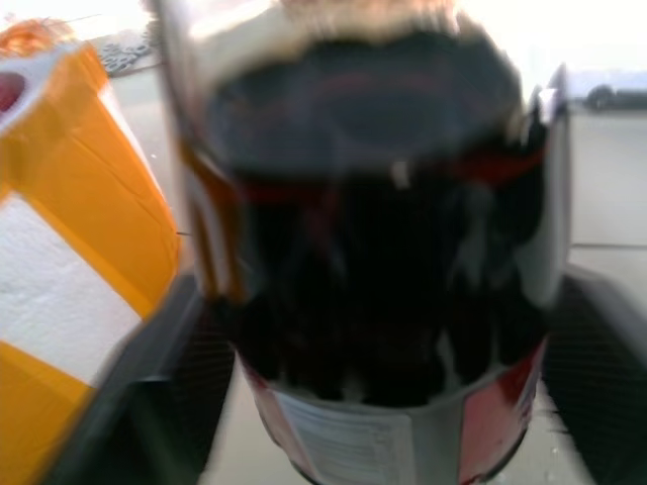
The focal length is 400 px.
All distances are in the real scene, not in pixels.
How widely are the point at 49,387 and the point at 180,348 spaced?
0.320 feet

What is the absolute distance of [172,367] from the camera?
0.06 meters

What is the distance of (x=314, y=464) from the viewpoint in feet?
0.22

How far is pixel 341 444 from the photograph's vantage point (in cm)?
6.2

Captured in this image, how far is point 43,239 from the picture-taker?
0.13 metres

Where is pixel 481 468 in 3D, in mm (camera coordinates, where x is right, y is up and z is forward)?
(29, -40, 70)

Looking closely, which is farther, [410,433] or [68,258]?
[68,258]

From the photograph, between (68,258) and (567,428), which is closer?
(567,428)

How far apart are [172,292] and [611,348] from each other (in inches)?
2.88

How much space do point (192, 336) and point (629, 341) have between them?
6.8 centimetres

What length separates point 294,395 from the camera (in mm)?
63

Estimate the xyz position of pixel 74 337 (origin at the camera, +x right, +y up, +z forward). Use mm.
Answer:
(-85, -33, 137)

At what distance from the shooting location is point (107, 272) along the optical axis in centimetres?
15.5

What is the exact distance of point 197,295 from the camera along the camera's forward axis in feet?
0.23

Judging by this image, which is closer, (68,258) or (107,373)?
(107,373)

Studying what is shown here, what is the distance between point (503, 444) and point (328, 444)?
0.03 metres

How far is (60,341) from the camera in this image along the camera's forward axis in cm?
13.2

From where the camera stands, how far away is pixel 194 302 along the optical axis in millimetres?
68

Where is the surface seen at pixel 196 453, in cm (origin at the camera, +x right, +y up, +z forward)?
(-2.0, -3.4, 6.4)

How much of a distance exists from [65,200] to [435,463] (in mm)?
145
